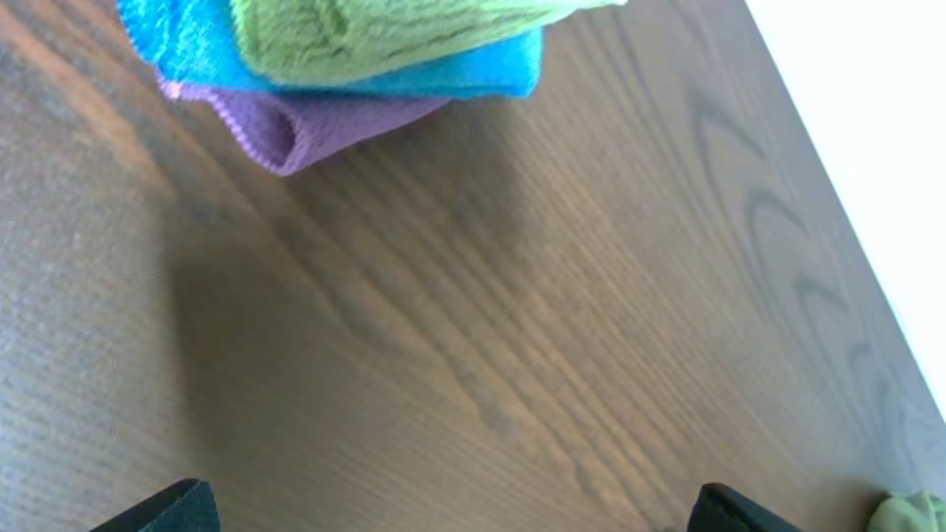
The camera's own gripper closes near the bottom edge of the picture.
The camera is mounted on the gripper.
the purple cloth at (292, 128) offset above or below gripper aim (wrist camera) (centimetres; use signs: + is up) = +4.5
the purple cloth at (292, 128) L/R of the jaws = left
remaining fingertip advance to the purple cloth at (292, 128) (centimetres) = 12.3
